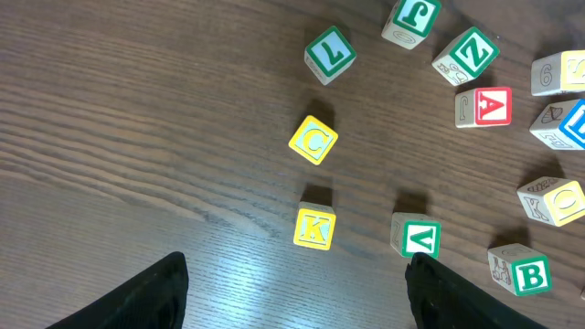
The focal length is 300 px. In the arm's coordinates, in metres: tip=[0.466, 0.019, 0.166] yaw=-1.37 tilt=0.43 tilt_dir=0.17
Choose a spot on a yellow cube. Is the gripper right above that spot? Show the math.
Yellow cube: at (313, 140)
Where the gripper would land: (290, 196)
Error right in the picture ≈ 0.018 m
Error up in the picture ≈ 0.049 m
Picture right, in the arm's axes = (cos(yaw), sin(yaw)) = (cos(-1.37), sin(-1.37)) = (0.199, -0.980)
Picture up, in the arm's axes = (-sin(yaw), cos(yaw)) = (0.980, 0.199)
Move = error right · picture right + error up · picture up = 0.018 · (0.199, -0.980) + 0.049 · (0.980, 0.199) = (0.052, -0.008) m
Goal = tip + move = (0.466, 0.019) + (0.052, -0.008) = (0.518, 0.011) m
Length of the move = √(0.052² + (-0.008)²) = 0.053 m
Lined up (within 0.02 m)? 0.053 ≥ 0.02, so no
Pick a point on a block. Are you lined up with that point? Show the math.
Block: at (470, 53)
Where the gripper would land: (290, 196)
Error right in the picture ≈ 0.138 m
Error up in the picture ≈ 0.119 m
Picture right, in the arm's axes = (cos(yaw), sin(yaw)) = (cos(-1.37), sin(-1.37)) = (0.199, -0.980)
Picture up, in the arm's axes = (-sin(yaw), cos(yaw)) = (0.980, 0.199)
Move = error right · picture right + error up · picture up = 0.138 · (0.199, -0.980) + 0.119 · (0.980, 0.199) = (0.144, -0.112) m
Goal = tip + move = (0.466, 0.019) + (0.144, -0.112) = (0.610, -0.093) m
Length of the move = √(0.144² + (-0.112)²) = 0.182 m
Lined up (within 0.02 m)? 0.182 ≥ 0.02, so no
